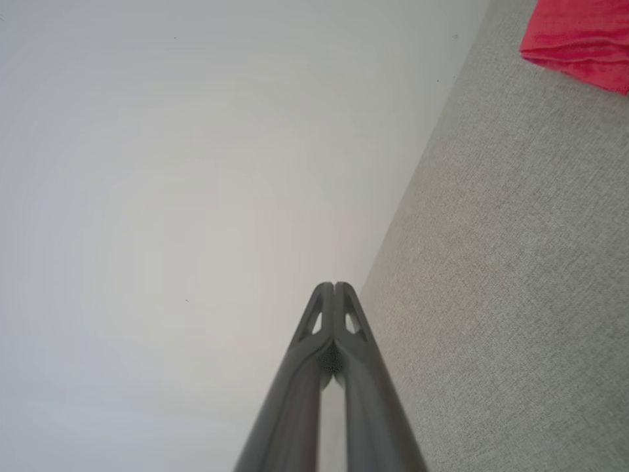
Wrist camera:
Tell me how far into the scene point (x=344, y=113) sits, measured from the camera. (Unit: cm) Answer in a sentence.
The z-distance from the camera to point (x=344, y=113) is 57.8 centimeters.
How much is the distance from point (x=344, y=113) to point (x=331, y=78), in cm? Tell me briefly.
Straight-line distance, point (x=344, y=113) to point (x=331, y=78): 5.8 centimeters.
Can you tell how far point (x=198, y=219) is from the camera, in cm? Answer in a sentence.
The depth at point (x=198, y=219) is 64.7 centimeters.
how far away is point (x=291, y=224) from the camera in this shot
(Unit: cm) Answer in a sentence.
In camera coordinates, point (x=291, y=224) has a depth of 66.6 centimeters.
